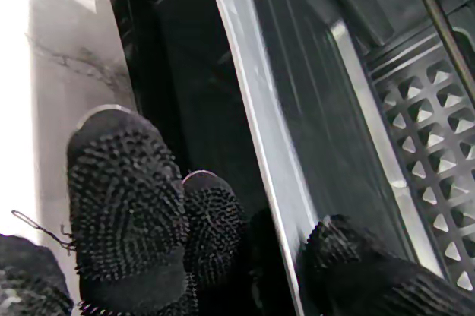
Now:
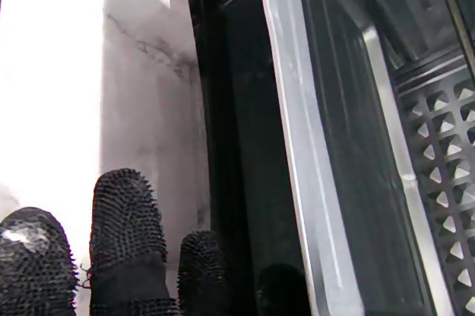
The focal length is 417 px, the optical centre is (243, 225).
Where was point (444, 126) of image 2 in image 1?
[422, 115]
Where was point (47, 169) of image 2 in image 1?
out of view
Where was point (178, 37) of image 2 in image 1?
[111, 47]
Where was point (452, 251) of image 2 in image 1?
[447, 253]
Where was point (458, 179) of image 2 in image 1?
[444, 172]
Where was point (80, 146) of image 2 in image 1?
out of view
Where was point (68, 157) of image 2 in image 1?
out of view
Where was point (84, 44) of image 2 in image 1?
out of view
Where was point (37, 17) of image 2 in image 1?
out of view
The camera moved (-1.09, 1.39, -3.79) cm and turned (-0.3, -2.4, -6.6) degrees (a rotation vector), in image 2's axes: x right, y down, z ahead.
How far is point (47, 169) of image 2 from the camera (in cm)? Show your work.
Same point in image 1: out of view, so can't triangulate
Estimated depth: about 17.6 cm
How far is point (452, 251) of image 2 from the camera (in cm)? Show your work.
Same point in image 1: (447, 253)
Lens distortion: small
Without the rotation = (447, 253) rotated by (0.3, 2.4, 6.6) degrees = (464, 276)
Parallax in y = 276 - 251 = 25 px
Pixels from centre = 276 - 225 = 51 px
Depth = (focal length * move down - pixels from centre * move ahead) / parallax = (417 * 1.39 - 51 * (-3.79)) / 25 = (579.63 - (-193.29)) / 25 = 772.92 / 25 = 30.9 cm
